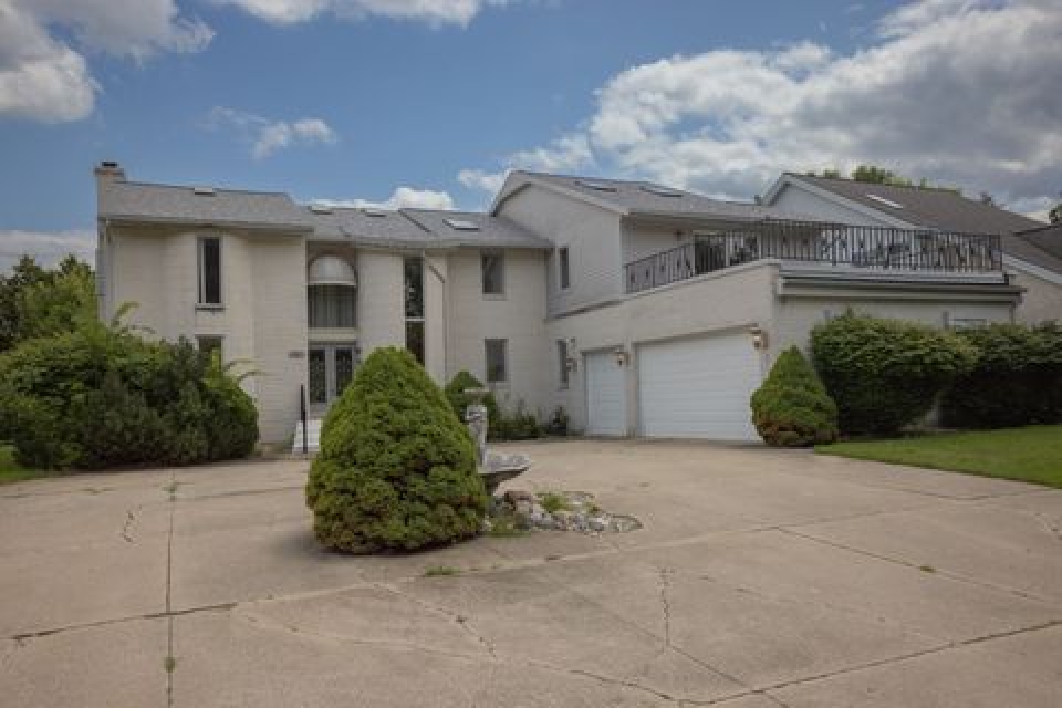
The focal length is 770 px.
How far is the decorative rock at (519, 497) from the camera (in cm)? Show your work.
Opposite edges: (502, 498), (533, 497)
Actual size ≈ 37.5 cm
Size in pixels = √((533 − 502)² + (498 − 497)²) = 31 px
Distance from the camera = focal length × actual size / size in pixels = 770 × 37.5 / 31 = 931.5 cm
